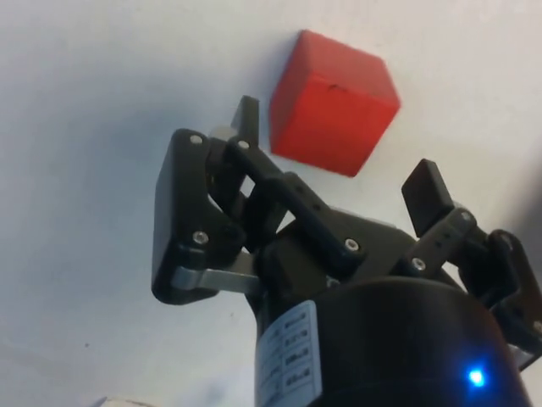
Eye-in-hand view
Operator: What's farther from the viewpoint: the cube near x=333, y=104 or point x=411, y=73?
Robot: Point x=411, y=73.
